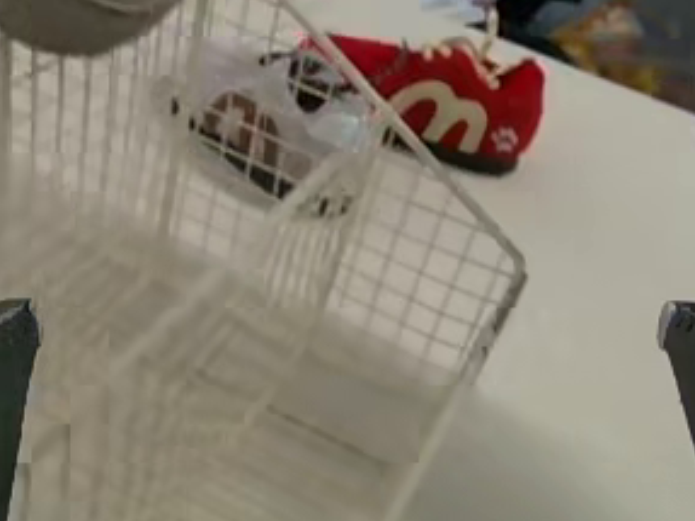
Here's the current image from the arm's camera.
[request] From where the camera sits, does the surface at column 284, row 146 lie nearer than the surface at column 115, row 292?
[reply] Nope.
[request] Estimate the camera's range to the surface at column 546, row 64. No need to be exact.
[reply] 30 inches.
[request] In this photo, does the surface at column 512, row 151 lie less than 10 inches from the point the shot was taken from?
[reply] Nope.
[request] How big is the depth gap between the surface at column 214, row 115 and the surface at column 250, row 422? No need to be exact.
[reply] 6 inches.
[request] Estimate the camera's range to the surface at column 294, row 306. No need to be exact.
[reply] 17 inches.
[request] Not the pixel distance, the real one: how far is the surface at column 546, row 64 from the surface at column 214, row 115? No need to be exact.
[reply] 13 inches.
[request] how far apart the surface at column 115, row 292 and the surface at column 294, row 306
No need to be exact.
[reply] 3 inches.
